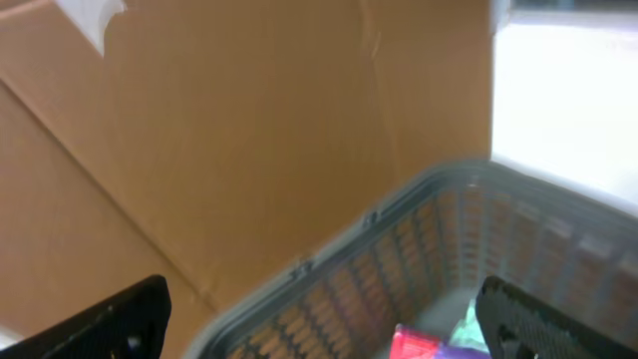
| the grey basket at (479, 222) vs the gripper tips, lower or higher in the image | higher |
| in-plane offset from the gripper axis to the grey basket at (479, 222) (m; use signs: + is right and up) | [+0.213, -0.170] |
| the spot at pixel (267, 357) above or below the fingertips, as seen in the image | below |
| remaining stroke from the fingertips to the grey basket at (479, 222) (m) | 0.293 |
